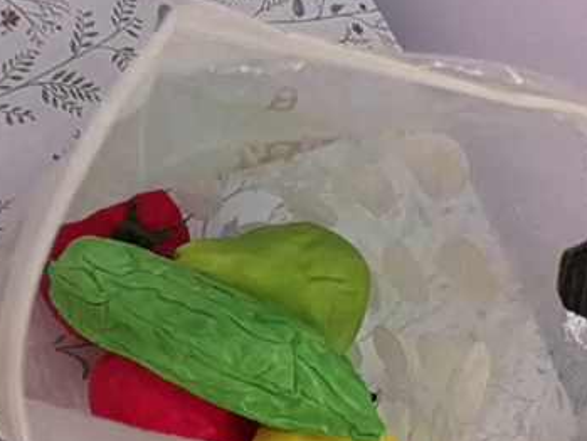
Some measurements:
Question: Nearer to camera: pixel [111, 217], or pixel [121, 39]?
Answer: Pixel [111, 217]

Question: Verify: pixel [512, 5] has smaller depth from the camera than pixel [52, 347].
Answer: No

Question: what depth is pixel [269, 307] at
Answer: About 208 millimetres

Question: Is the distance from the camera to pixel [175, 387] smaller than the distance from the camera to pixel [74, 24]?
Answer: Yes

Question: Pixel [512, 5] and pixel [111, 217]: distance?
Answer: About 476 millimetres

